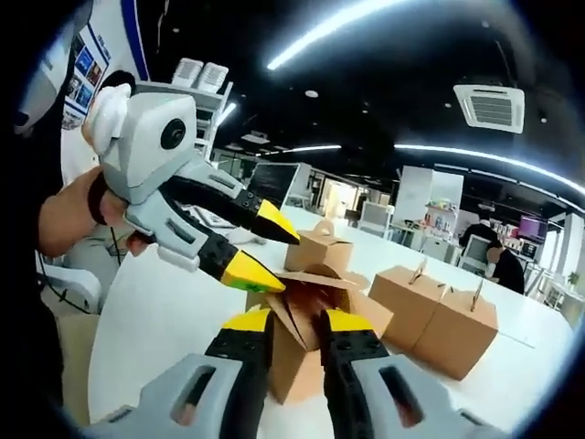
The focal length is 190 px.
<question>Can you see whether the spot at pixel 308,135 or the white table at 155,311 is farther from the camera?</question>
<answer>the spot at pixel 308,135</answer>
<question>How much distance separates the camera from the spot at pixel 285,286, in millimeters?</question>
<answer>145 mm</answer>
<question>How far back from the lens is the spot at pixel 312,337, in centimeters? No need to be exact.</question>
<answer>10 cm</answer>
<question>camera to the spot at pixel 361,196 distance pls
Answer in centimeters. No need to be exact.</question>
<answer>515 cm</answer>
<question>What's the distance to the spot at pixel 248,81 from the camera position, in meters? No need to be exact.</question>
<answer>2.75 m</answer>
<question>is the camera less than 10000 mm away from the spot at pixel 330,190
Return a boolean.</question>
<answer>true</answer>
